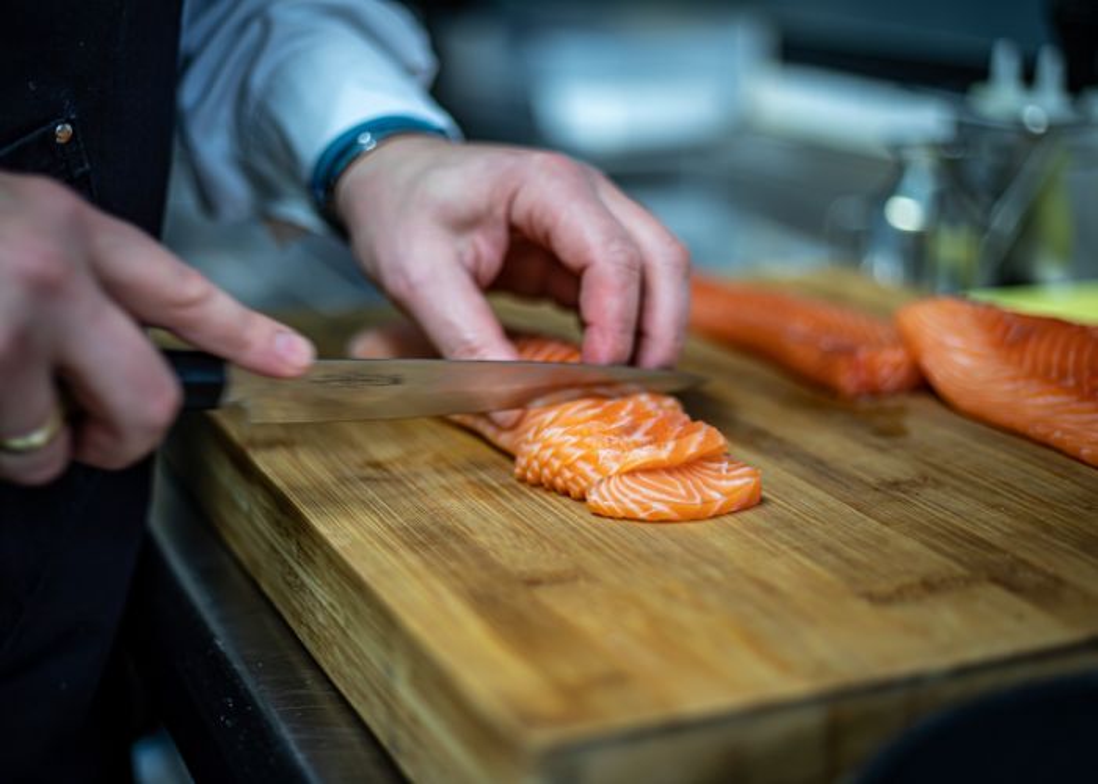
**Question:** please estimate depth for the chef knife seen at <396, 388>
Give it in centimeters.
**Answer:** About 81.7 cm.

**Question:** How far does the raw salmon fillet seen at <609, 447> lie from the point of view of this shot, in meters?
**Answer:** About 0.806 m.

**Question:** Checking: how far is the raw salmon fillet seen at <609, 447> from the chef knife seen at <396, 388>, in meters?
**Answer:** About 0.090 m.

